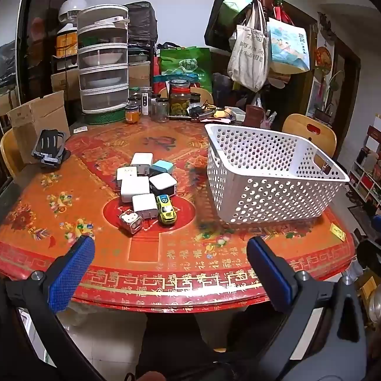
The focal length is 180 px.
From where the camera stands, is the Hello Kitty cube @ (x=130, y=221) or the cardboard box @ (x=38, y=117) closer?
Hello Kitty cube
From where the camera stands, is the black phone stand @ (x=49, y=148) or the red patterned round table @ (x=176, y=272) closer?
red patterned round table
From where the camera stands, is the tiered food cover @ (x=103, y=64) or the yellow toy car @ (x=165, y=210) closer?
yellow toy car
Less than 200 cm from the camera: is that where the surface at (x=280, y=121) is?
yes
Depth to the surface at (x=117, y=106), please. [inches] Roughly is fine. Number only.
28
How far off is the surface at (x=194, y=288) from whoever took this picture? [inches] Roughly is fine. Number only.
9
